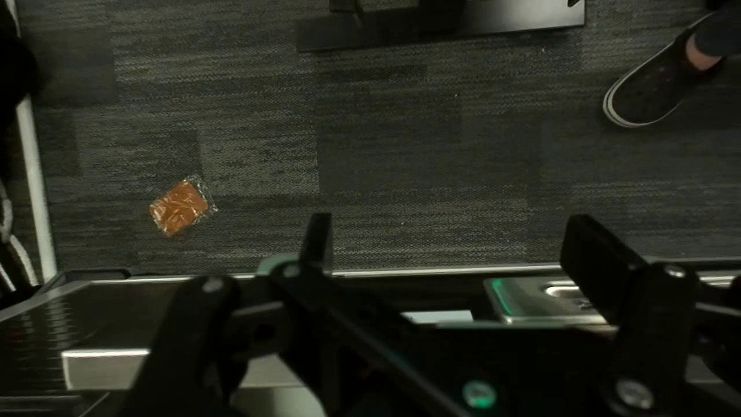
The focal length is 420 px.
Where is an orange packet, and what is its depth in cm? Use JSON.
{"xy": [179, 207], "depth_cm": 115.7}
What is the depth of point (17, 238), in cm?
122.1
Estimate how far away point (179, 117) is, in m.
1.125
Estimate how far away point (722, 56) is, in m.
0.873
